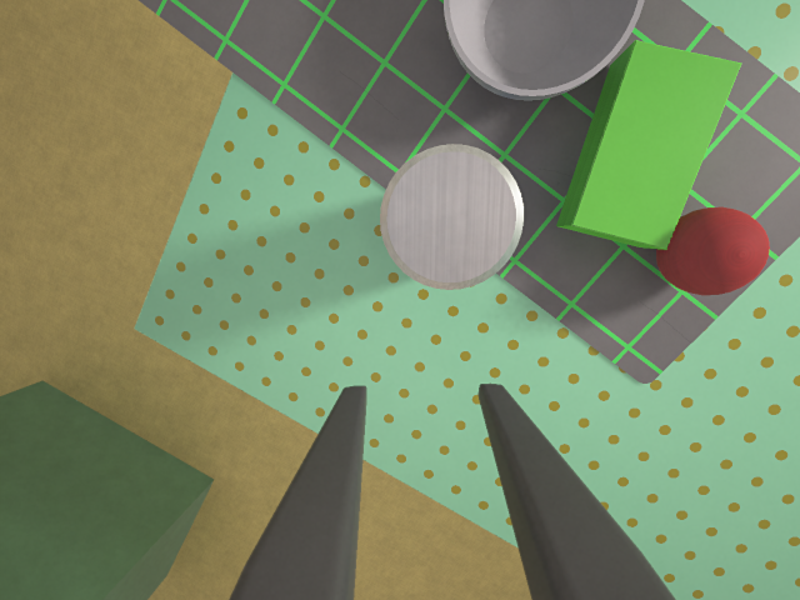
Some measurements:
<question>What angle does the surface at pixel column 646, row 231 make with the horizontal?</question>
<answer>0 deg.</answer>
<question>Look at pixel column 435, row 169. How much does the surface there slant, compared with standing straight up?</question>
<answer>90 deg.</answer>
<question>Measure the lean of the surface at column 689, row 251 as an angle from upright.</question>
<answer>38 deg.</answer>
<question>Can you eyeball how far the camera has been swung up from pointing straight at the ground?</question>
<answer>13 deg.</answer>
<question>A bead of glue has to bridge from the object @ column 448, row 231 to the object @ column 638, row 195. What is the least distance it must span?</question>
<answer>46 millimeters.</answer>
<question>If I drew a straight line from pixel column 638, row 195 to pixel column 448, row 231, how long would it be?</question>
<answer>148 millimeters.</answer>
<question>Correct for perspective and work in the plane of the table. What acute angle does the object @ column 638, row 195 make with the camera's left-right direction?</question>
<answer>76 deg.</answer>
